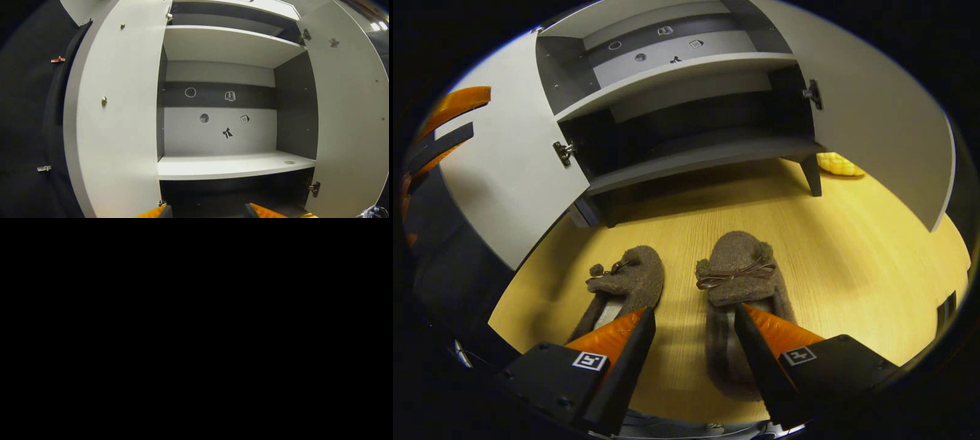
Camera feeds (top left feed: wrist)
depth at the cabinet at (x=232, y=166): 38.2 centimeters
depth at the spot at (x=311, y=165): 33.2 centimeters
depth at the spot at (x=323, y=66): 34.1 centimeters
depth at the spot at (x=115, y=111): 15.4 centimeters
